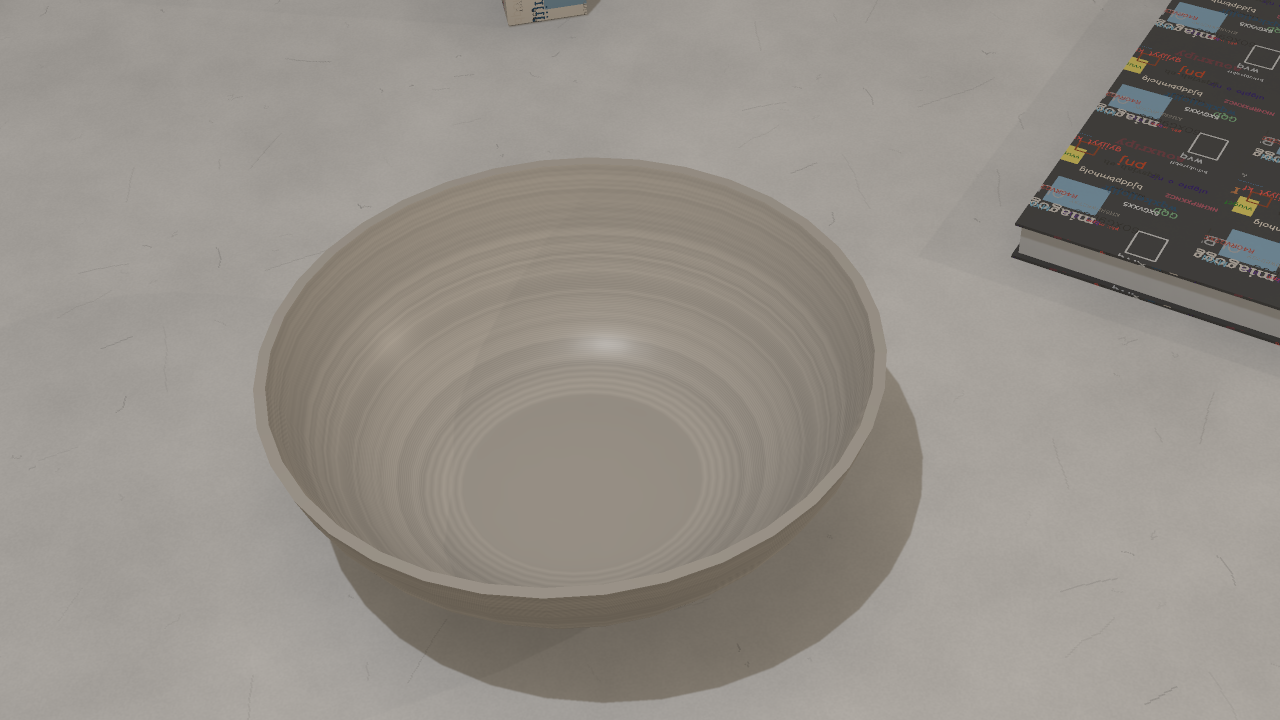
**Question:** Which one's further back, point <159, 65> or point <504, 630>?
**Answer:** point <159, 65>

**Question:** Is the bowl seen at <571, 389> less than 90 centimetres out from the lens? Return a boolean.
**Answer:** True

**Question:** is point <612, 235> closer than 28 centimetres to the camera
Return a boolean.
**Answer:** False

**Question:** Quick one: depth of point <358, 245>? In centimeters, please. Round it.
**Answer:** 50

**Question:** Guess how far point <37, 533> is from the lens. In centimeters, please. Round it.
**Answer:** 50

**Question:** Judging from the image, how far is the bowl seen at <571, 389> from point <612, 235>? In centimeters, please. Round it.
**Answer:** 5

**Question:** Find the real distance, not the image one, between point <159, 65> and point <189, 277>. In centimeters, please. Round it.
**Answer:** 12

